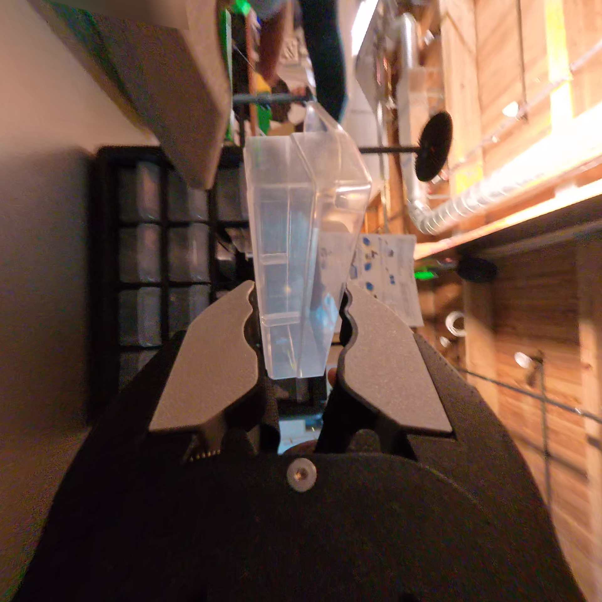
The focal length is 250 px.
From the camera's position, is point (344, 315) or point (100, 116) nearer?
point (344, 315)

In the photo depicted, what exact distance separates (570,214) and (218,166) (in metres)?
2.110

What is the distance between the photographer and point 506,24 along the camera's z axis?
9.081 ft

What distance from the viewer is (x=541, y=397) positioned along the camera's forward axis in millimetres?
2114

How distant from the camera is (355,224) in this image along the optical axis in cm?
8.9

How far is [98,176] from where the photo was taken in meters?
0.233

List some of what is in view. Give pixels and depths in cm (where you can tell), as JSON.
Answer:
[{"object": "silver duct", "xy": [456, 208], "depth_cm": 254.0}, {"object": "cabinet", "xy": [156, 234], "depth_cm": 24.3}, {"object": "clear plastic drawer", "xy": [303, 228]}]

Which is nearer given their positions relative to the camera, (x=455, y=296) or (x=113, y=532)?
(x=113, y=532)

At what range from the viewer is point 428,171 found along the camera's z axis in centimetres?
168.9

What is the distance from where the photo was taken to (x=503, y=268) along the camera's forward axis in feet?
9.719

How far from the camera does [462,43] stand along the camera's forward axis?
10.443 feet

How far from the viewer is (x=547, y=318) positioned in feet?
8.151

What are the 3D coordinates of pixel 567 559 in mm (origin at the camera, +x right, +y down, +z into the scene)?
(2518, 2438, 2385)

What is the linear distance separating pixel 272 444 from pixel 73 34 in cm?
42.9

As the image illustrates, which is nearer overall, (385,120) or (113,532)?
(113,532)

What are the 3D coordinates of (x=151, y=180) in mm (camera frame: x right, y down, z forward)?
(-143, -115, 242)

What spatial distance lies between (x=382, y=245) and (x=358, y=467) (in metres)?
0.763

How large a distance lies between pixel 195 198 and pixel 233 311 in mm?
189
